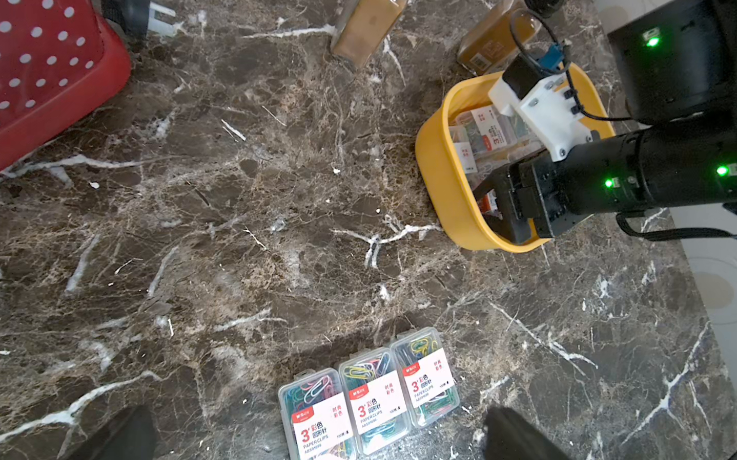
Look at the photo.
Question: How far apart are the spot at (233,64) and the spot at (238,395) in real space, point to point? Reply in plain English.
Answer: Straight-line distance, the spot at (233,64) to the spot at (238,395): 0.276 m.

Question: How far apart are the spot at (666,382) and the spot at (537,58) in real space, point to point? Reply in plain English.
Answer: Straight-line distance, the spot at (666,382) to the spot at (537,58): 0.453 m.

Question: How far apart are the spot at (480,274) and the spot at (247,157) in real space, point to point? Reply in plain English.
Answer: Straight-line distance, the spot at (480,274) to the spot at (247,157): 0.276 m.

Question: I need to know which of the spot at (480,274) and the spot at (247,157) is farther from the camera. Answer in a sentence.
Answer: Of the spot at (480,274) and the spot at (247,157), the one farther from the camera is the spot at (480,274).

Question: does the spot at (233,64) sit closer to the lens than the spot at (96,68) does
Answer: No

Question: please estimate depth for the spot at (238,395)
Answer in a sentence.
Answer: From the viewpoint of this photo, the spot at (238,395) is 0.263 m away.

